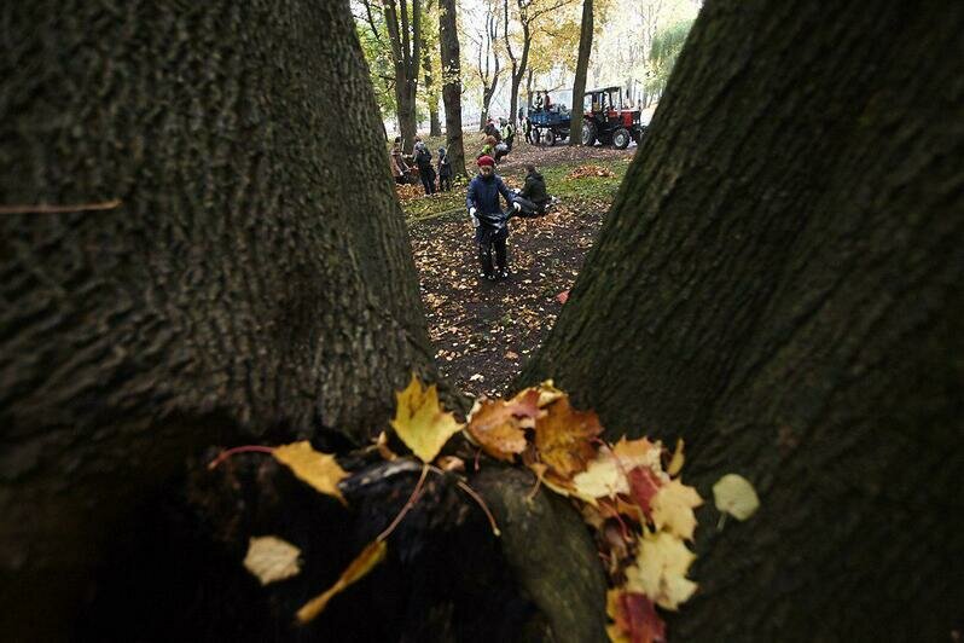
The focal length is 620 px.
(1) What's the camera's distance to the fallen maple leaf at (344,580)?
Solution: Approximately 58.4 cm.
